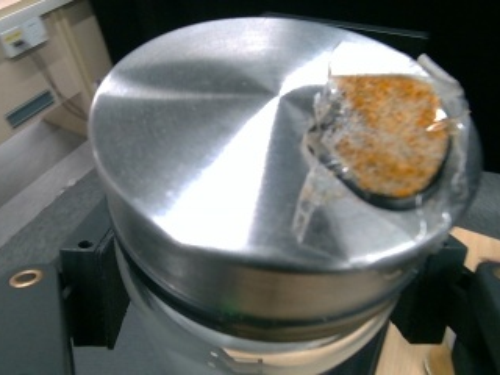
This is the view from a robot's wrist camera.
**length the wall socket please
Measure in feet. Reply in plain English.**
That's around 0.6ft.

